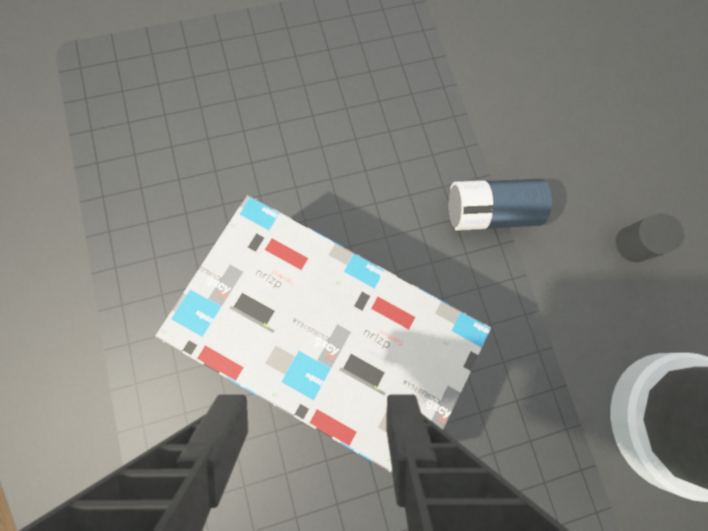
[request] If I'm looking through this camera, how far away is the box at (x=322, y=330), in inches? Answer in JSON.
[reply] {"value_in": 8.7}
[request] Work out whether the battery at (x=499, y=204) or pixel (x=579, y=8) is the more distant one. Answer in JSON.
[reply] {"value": "pixel (x=579, y=8)"}
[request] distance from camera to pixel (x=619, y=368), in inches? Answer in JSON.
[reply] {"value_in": 11.8}
